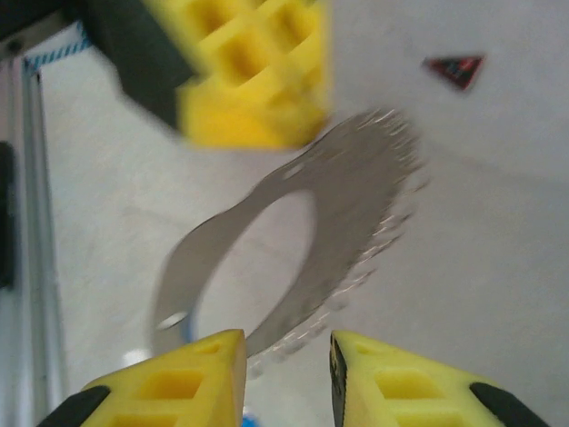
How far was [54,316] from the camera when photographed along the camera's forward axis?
29.4 centimetres

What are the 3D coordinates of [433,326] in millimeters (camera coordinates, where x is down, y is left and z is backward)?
(80, -105, -252)

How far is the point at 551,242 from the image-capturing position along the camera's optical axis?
276mm

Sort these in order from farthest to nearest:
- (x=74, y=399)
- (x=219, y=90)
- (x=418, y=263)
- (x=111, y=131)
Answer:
1. (x=111, y=131)
2. (x=418, y=263)
3. (x=219, y=90)
4. (x=74, y=399)

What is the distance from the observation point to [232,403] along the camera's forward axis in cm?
7.5

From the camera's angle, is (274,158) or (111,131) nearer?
(274,158)

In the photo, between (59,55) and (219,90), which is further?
(59,55)

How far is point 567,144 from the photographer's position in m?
0.324

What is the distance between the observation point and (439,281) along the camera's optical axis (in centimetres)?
27.0

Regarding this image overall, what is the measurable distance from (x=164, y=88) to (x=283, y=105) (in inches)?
1.22

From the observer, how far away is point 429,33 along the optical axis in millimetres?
443

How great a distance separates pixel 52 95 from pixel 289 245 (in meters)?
0.402

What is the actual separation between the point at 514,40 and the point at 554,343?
35.1 centimetres

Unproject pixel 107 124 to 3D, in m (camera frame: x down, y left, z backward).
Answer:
(-0.107, 0.211, -0.423)

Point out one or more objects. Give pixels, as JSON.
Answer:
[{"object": "keys", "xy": [400, 190]}]

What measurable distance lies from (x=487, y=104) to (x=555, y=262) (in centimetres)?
17.8

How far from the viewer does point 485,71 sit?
0.392 m

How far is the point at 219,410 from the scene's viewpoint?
0.206ft
